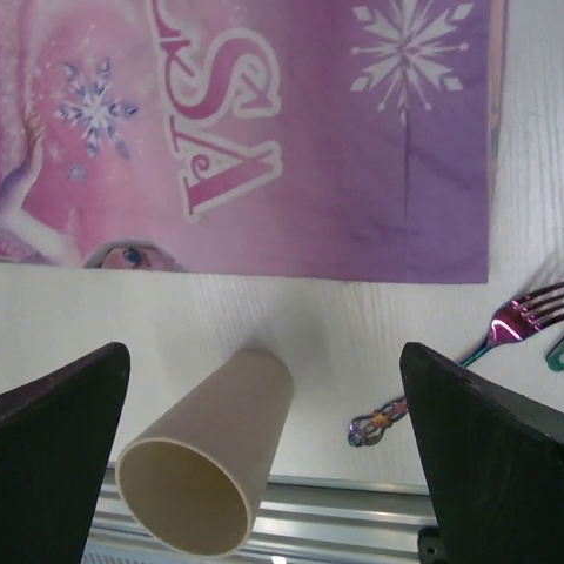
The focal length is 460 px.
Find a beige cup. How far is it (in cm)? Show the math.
Position in the image: (193, 475)
Opposite edges: (147, 527), (289, 406)
Apparent size = √((289 - 147)² + (527 - 406)²) = 187 px
Physical size ≈ 11.9 cm
Distance from the camera = focal length · physical size / apparent size = 460 · 11.9 / 187 = 29.3 cm
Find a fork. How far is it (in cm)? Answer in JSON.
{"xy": [529, 314], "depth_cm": 28.1}
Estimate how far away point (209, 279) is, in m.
0.344
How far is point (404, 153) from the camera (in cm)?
26.9
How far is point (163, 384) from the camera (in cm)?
40.3
